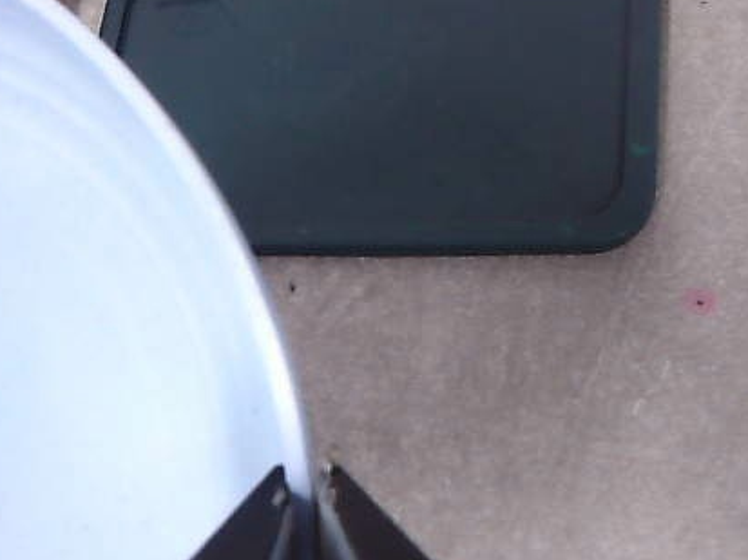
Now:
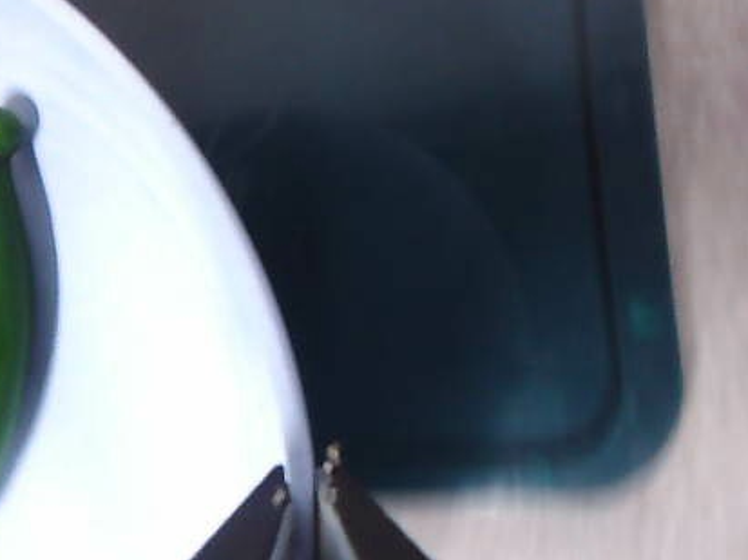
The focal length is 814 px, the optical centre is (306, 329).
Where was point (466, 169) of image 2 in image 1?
[550, 77]
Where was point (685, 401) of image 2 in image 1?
[654, 207]
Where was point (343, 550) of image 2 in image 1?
on the gripper
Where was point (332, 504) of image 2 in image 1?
on the gripper
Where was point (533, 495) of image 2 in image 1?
[556, 256]
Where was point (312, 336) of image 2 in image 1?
[435, 159]
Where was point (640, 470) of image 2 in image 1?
[623, 239]
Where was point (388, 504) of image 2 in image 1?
[462, 260]
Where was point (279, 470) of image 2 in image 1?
on the gripper
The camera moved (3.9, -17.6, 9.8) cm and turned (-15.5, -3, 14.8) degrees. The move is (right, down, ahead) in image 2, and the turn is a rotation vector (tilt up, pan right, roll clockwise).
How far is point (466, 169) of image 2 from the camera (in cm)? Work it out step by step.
In image 1: (550, 77)
Lens distortion: small
Without the rotation = (550, 77) rotated by (15.5, 3, -14.8) degrees = (520, -272)
Parallax in y = -272 - 169 = -441 px
Pixels from centre = -272 - 329 = -601 px
Depth = (focal length * move down - pixels from centre * move ahead) / parallax = (814 * (-17.6) - (-601) * 9.8) / (-441) = (-14326.4 - (-5889.8)) / (-441) = -8436.6 / (-441) = 19.1 cm
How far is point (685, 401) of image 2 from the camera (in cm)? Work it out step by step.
In image 1: (654, 207)
Lens distortion: small
Without the rotation = (654, 207) rotated by (15.5, 3, -14.8) degrees = (664, -144)
Parallax in y = -144 - 401 = -545 px
Pixels from centre = -144 - 329 = -473 px
Depth = (focal length * move down - pixels from centre * move ahead) / parallax = (814 * (-17.6) - (-473) * 9.8) / (-545) = (-14326.4 - (-4635.4)) / (-545) = -9691 / (-545) = 17.8 cm
